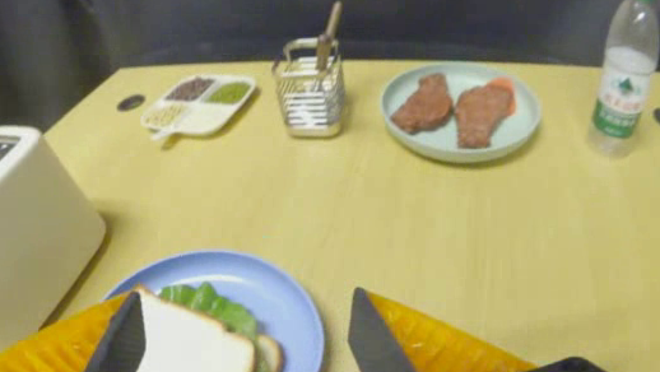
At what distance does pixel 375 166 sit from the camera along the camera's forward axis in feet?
1.558

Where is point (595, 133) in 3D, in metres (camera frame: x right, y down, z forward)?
(0.320, -0.059, 0.421)

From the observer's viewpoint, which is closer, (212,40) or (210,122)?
(210,122)

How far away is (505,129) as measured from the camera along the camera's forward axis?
0.472 metres

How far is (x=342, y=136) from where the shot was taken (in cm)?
52.1

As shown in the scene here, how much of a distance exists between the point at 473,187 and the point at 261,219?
22.6 cm

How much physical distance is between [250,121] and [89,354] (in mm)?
507

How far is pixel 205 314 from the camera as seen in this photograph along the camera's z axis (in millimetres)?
312

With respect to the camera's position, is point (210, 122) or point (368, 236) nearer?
point (368, 236)

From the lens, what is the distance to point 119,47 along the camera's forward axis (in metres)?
0.867

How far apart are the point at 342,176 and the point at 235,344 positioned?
248 millimetres

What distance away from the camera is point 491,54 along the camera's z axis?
713mm

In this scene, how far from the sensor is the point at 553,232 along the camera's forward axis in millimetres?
363

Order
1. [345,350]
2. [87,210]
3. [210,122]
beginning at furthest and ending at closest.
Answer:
[210,122], [87,210], [345,350]

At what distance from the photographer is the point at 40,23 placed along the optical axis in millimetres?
706

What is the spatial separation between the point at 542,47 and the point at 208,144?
2.030 ft

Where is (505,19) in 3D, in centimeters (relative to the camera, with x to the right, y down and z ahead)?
(32.7, -32.2, 64.6)

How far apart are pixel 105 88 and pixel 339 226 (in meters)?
0.633

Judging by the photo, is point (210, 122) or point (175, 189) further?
point (210, 122)

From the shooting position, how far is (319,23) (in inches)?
29.76

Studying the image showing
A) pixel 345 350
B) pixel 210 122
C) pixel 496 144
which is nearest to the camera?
pixel 345 350

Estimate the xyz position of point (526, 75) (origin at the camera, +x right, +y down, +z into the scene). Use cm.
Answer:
(31.3, -18.2, 57.8)

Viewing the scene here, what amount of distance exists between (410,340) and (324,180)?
0.358 m
